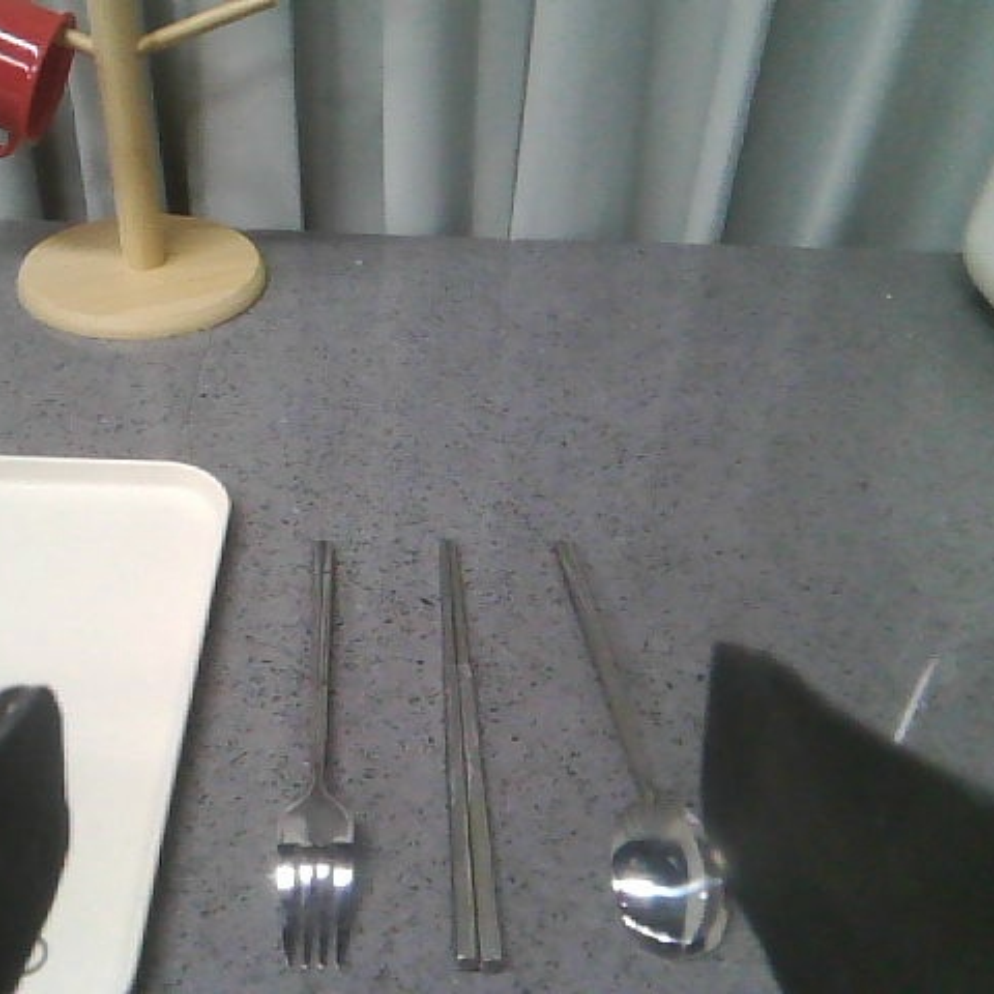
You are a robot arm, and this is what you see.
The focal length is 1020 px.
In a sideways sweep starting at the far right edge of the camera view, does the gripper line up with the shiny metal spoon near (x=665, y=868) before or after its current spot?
Before.
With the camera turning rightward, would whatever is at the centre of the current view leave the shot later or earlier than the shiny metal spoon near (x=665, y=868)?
Earlier.
